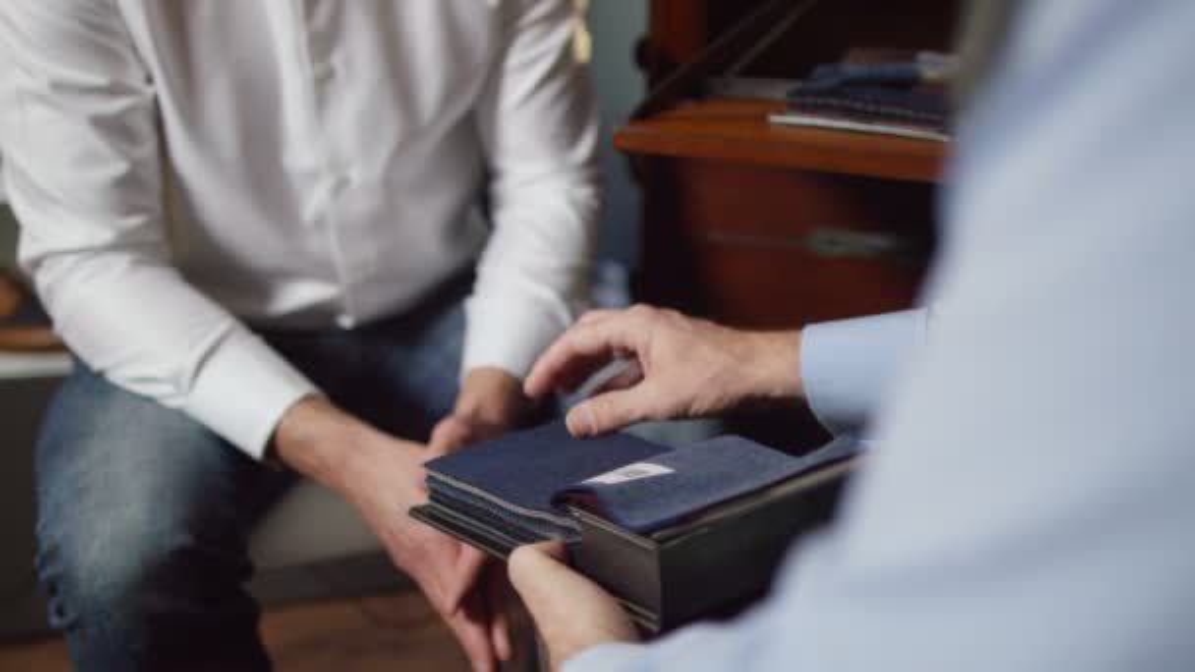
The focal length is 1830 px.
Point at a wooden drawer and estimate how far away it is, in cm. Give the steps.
Pixel: (781, 244)
Endpoints: (647, 236), (930, 248)
Size in pixels = sqrt((930 - 647)^2 + (248 - 236)^2) = 283 px
Real size ≈ 29.4 cm
Distance from the camera = focal length * real size / size in pixels = 1830 * 29.4 / 283 = 190.1 cm
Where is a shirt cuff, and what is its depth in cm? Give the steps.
Pixel: (246, 392)
Endpoints: (217, 433), (274, 352)
Size in pixels = sqrt((274 - 217)^2 + (433 - 352)^2) = 99 px
Real size ≈ 8.4 cm
Distance from the camera = focal length * real size / size in pixels = 1830 * 8.4 / 99 = 155.3 cm
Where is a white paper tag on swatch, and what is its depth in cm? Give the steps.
Pixel: (629, 474)
Endpoints: (582, 482), (673, 470)
Size in pixels = sqrt((673 - 582)^2 + (482 - 470)^2) = 92 px
Real size ≈ 5.8 cm
Distance from the camera = focal length * real size / size in pixels = 1830 * 5.8 / 92 = 115.4 cm
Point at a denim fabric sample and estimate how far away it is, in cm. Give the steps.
Pixel: (696, 480)
Endpoints: (559, 500), (857, 445)
Size in pixels = sqrt((857 - 559)^2 + (500 - 445)^2) = 303 px
Real size ≈ 19.1 cm
Distance from the camera = focal length * real size / size in pixels = 1830 * 19.1 / 303 = 115.4 cm
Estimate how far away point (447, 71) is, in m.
1.72
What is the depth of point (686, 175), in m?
1.91
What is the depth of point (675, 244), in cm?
195.6
